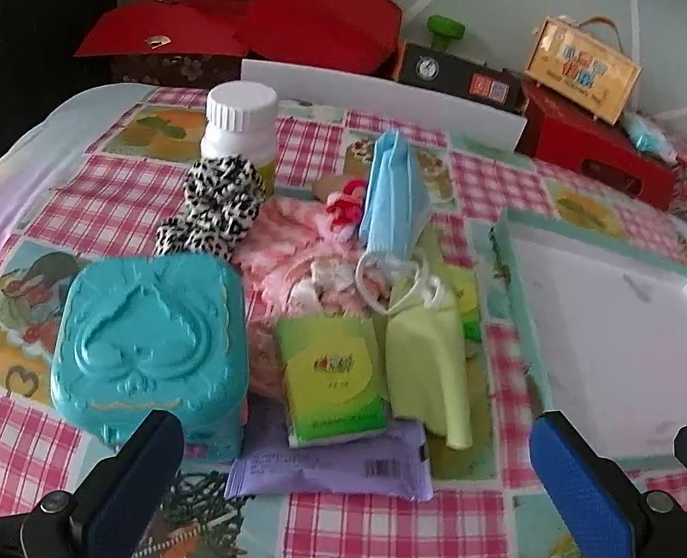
The extra depth of the white bottle at x=239, y=122 over the teal heart box at x=149, y=343 is 115 mm.
The extra depth of the light green cloth at x=426, y=353 over the green tissue pack at x=333, y=379 is 35 mm.
The extra depth of the spot at x=46, y=109 over the leopard scrunchie at x=219, y=202 is 268 mm.
The extra depth of the blue face mask at x=393, y=192 over the purple wipes pack at x=336, y=463 is 61 mm.
